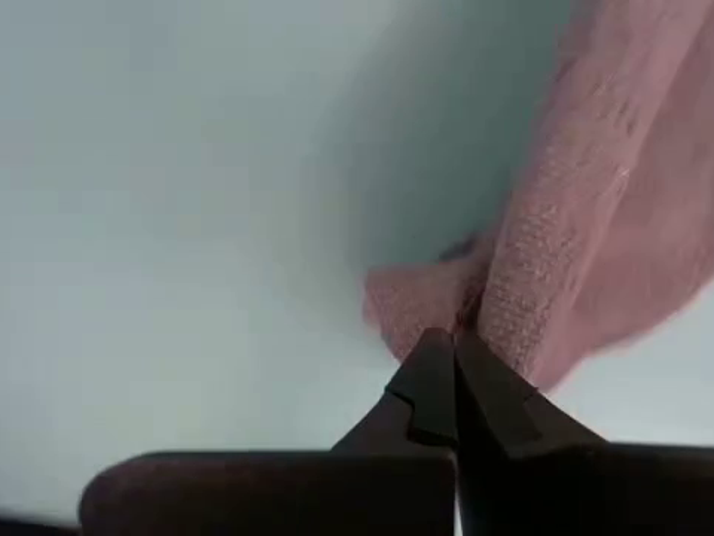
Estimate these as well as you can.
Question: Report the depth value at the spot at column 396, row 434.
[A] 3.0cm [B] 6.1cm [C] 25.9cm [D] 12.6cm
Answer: [B]

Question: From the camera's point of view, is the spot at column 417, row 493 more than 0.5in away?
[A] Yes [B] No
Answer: [A]

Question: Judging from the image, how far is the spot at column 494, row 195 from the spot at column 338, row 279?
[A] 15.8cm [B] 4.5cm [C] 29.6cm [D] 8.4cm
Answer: [D]

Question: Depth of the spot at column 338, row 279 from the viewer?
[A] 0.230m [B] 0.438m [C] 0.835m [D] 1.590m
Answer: [A]

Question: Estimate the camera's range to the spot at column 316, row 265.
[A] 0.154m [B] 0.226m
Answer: [B]

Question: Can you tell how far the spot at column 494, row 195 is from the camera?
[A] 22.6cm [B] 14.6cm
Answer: [A]

